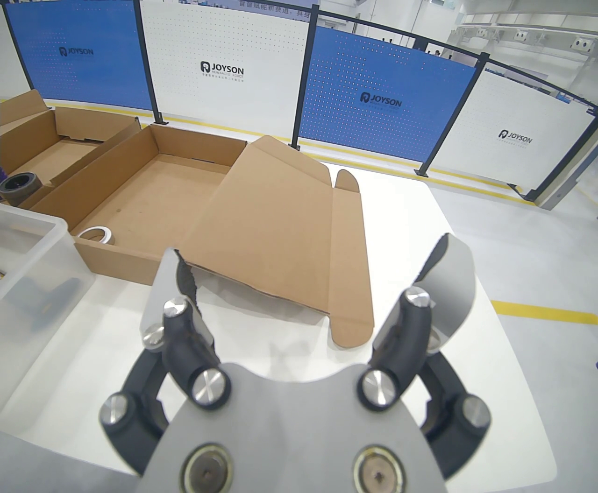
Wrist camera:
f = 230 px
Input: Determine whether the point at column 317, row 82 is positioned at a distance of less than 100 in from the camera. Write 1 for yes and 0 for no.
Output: 1
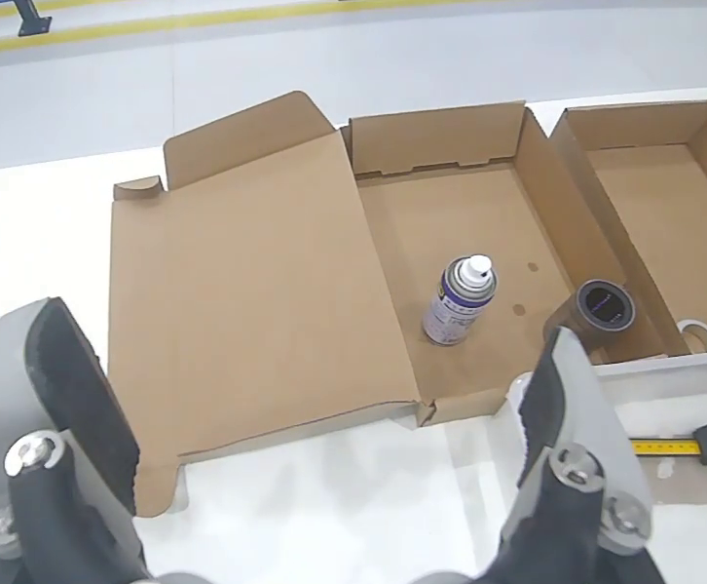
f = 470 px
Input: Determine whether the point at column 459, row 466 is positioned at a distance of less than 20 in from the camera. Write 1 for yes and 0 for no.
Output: 1
